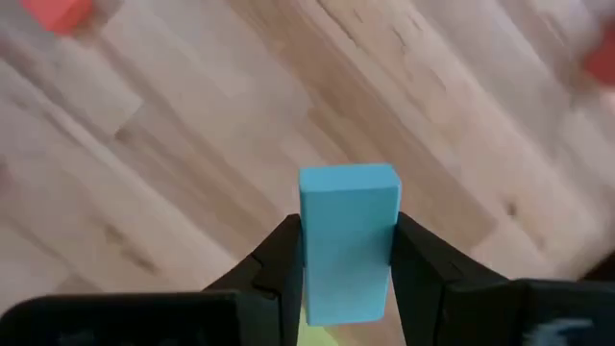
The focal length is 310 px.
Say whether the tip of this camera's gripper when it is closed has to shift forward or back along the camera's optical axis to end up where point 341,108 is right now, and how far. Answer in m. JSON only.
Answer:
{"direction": "forward", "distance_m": 0.115}

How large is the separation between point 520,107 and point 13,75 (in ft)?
1.174

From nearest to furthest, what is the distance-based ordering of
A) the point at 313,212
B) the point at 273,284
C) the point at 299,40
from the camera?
the point at 273,284, the point at 313,212, the point at 299,40

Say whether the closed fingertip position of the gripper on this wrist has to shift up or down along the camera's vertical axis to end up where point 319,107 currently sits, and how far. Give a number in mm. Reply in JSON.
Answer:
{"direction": "up", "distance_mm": 66}

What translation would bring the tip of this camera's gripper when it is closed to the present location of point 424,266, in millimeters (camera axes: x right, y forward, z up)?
(14, -39, -3)

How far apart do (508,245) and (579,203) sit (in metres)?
0.064

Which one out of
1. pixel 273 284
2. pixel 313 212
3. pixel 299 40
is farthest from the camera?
pixel 299 40

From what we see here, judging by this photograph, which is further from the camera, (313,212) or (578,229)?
(578,229)

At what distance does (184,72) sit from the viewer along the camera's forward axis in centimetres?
21.4

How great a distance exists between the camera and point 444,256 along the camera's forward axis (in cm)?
7.3

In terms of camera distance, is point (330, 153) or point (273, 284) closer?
point (273, 284)

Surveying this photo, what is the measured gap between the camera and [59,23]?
19.3 cm

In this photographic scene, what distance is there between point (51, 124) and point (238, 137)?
131 mm

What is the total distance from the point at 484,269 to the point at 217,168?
196 millimetres

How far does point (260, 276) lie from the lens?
0.209 ft

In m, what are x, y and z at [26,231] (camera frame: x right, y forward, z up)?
(-0.215, 0.230, -0.043)

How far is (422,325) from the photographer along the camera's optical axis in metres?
0.067

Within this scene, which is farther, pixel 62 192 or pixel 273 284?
pixel 62 192

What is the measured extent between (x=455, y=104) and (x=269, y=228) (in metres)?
0.166

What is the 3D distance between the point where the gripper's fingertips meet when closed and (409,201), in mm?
145

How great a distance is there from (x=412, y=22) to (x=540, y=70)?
4.00 inches

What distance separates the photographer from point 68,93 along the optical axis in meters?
0.213

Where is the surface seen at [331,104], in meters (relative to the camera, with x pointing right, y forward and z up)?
(0.012, 0.223, 0.049)

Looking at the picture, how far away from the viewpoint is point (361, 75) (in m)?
0.220

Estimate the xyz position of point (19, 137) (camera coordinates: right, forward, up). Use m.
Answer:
(-0.208, 0.217, 0.025)

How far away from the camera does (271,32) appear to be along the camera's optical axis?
0.212 meters

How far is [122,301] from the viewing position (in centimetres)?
3.5
